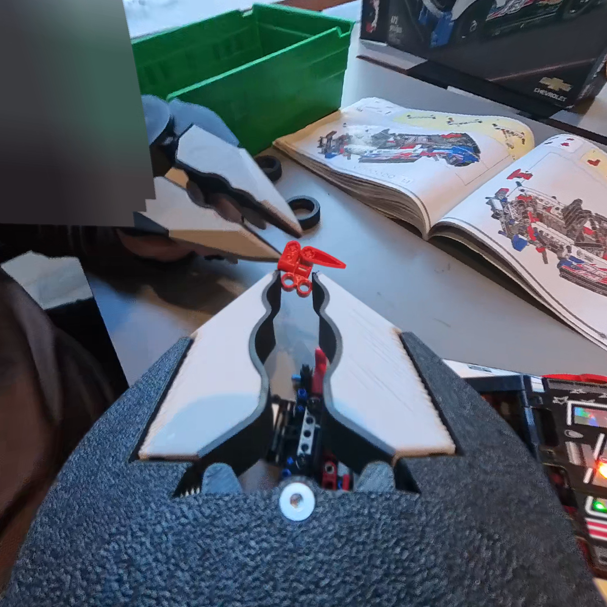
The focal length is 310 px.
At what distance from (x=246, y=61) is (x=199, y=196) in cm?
46.4

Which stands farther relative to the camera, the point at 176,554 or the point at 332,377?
the point at 332,377

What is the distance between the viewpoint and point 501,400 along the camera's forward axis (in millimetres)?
163

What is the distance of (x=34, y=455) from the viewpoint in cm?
21.6

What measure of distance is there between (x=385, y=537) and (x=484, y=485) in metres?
0.024

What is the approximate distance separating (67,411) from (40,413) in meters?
0.025

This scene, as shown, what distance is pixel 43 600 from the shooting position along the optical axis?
0.140ft

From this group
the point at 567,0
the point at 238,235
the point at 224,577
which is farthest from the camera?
the point at 567,0

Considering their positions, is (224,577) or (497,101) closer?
(224,577)

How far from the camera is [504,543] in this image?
0.164 ft

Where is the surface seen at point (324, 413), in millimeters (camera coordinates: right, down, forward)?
(5, 27, 75)

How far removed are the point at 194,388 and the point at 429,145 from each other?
0.382 meters

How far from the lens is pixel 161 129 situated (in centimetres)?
18.6

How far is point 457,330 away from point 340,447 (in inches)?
8.14

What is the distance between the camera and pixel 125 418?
6.9cm

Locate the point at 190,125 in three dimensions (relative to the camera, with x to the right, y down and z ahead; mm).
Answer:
(-71, -110, 190)

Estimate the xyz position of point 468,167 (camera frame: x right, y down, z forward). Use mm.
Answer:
(168, -138, 314)

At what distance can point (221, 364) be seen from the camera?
8.4 centimetres

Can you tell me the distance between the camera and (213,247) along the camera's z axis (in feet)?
0.536

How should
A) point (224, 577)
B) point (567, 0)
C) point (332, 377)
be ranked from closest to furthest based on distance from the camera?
1. point (224, 577)
2. point (332, 377)
3. point (567, 0)

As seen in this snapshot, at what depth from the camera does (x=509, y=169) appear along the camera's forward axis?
31.2 centimetres

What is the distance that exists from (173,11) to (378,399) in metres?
0.874

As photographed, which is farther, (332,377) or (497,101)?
(497,101)
